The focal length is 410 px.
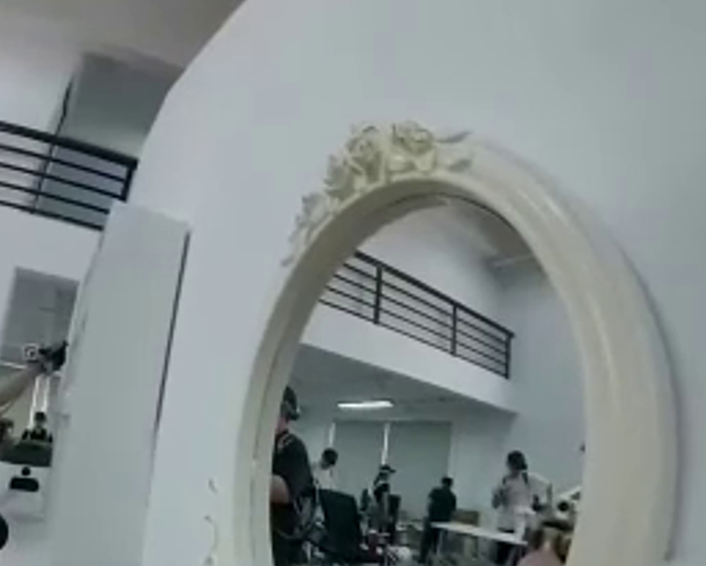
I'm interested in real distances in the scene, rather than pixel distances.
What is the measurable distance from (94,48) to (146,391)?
4.358m

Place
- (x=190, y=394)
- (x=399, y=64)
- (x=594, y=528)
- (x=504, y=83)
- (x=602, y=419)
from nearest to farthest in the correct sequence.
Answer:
1. (x=594, y=528)
2. (x=602, y=419)
3. (x=504, y=83)
4. (x=399, y=64)
5. (x=190, y=394)

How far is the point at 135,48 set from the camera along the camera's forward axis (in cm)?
381.3

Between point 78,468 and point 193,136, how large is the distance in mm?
1305

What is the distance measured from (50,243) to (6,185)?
2.232ft

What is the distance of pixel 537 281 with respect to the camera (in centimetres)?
31.9

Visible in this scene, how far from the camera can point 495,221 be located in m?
0.365

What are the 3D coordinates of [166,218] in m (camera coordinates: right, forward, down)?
(-0.549, 1.214, -0.220)

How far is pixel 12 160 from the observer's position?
287.8cm

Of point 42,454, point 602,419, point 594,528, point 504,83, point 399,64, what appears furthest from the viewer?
point 42,454

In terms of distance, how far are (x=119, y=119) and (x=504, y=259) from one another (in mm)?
4560

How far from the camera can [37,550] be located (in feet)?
3.029

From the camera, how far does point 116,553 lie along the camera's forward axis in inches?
31.69

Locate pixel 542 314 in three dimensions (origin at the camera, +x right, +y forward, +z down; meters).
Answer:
(0.138, 0.311, 0.018)

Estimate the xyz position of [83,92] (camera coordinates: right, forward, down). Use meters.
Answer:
(-2.525, 3.718, -2.131)

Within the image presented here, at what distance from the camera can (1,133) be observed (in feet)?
9.326

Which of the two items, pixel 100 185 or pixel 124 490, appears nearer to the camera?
pixel 124 490

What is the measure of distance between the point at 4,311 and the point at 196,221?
93.34 inches

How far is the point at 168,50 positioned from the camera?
4.011m

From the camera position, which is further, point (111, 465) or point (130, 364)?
point (130, 364)

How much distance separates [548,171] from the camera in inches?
13.24

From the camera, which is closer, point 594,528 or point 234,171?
point 594,528

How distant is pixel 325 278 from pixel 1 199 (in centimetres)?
358.5
